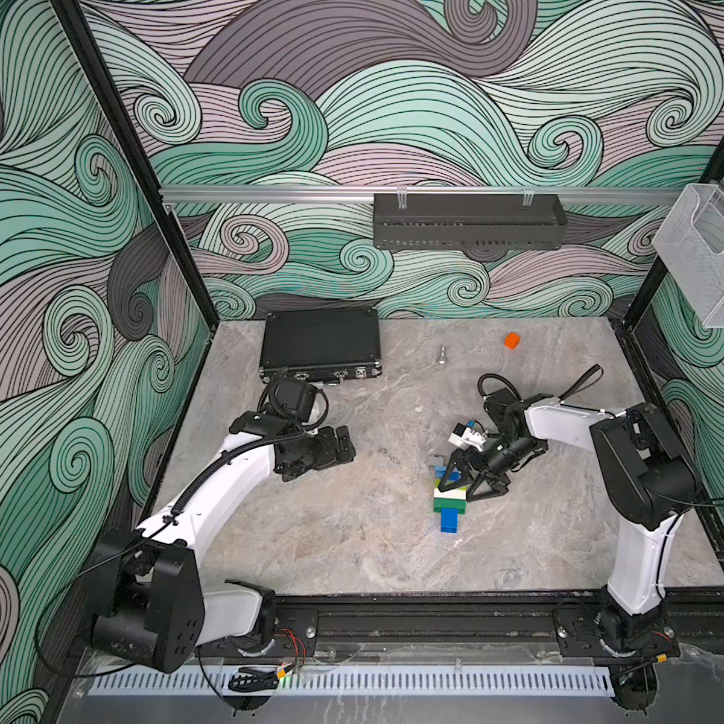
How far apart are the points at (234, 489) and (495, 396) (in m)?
0.515
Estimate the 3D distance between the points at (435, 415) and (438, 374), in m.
0.125
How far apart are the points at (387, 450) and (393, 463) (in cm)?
3.4
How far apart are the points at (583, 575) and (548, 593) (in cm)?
7.2
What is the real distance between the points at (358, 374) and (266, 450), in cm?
52.3
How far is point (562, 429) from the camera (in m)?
0.656
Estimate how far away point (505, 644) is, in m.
0.742
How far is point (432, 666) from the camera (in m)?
0.717
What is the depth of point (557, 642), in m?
0.741
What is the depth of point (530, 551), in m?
0.842
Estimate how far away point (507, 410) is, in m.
0.779
